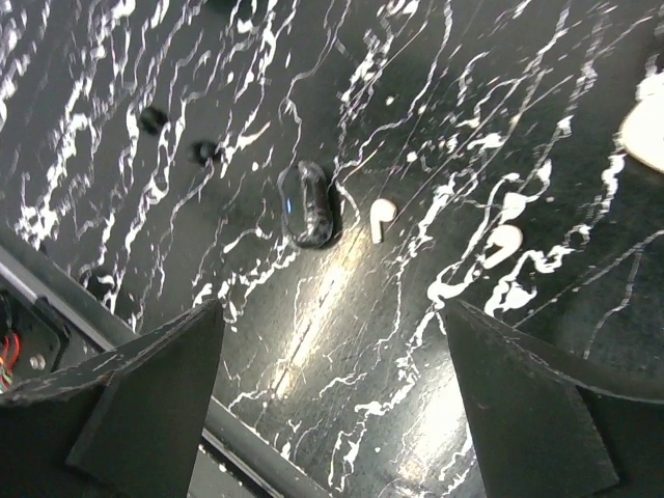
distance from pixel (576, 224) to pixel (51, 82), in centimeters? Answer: Roughly 55.3 cm in a straight line.
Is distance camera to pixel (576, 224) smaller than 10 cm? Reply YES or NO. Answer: NO
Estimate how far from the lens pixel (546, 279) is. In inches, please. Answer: Maybe 10.4 in.
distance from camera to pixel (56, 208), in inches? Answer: Roughly 17.5 in.
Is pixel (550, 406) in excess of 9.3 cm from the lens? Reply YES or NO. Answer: NO
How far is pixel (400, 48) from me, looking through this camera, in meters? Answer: I'd estimate 0.312 m.
